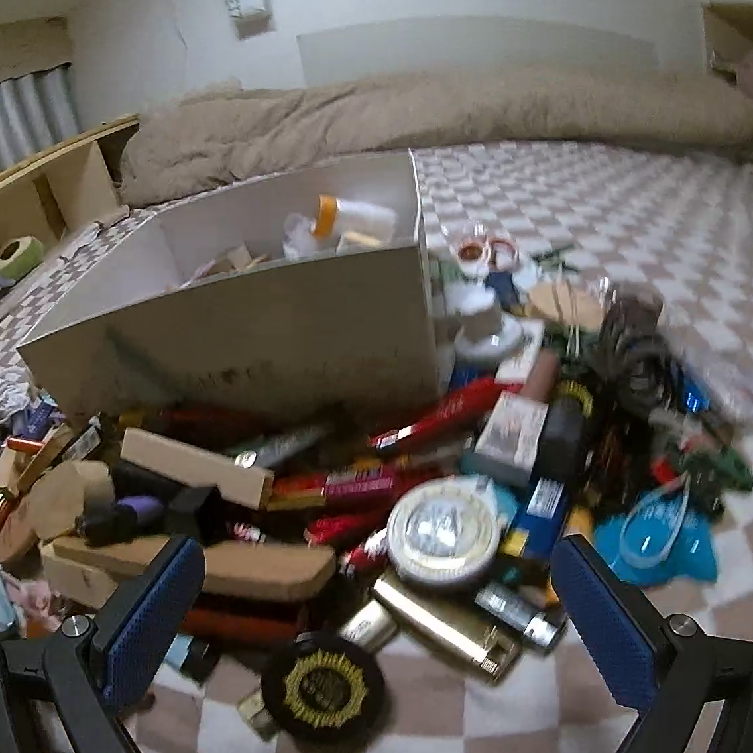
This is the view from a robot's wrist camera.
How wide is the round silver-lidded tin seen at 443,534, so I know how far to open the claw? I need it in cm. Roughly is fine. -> 5 centimeters.
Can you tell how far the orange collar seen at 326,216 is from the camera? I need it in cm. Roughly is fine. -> 35 centimeters.
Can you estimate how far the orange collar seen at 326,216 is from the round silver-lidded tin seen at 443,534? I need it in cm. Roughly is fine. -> 31 centimeters.
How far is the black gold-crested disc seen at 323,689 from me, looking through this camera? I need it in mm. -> 129 millimeters.
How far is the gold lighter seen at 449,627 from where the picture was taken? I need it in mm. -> 157 millimeters.
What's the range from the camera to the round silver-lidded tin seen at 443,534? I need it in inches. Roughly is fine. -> 7 inches.
